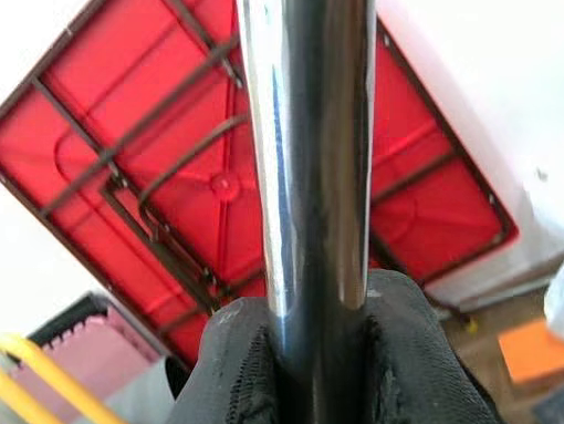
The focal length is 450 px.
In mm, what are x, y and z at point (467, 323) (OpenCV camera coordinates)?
(425, 256, 1054)

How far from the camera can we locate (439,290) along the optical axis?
1.049m

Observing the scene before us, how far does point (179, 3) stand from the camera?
0.803 metres

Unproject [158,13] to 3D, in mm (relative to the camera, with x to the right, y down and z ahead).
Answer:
(-227, -365, 815)

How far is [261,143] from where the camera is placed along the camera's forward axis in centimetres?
6.5

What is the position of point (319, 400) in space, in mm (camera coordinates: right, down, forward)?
(6, 30, 73)

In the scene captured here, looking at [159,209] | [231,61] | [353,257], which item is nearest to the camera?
[353,257]

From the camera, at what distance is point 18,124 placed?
37.66 inches

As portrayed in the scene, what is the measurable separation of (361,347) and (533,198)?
0.890 metres

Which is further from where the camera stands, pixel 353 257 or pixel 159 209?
pixel 159 209

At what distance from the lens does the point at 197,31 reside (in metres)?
0.818

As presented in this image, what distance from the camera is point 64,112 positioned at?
92.2 cm

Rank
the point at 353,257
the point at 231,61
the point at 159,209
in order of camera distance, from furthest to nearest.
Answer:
the point at 159,209
the point at 231,61
the point at 353,257

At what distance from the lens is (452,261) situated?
932 mm

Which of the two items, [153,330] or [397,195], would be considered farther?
[153,330]

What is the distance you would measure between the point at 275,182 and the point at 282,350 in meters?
0.028

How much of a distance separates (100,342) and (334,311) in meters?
1.257

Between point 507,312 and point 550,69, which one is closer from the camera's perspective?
point 550,69

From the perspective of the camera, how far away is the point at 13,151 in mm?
987

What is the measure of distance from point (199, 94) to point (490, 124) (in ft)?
1.859

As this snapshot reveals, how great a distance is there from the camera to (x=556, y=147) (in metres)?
0.886

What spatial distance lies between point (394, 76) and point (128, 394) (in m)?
0.924

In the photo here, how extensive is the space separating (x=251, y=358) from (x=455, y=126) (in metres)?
0.906
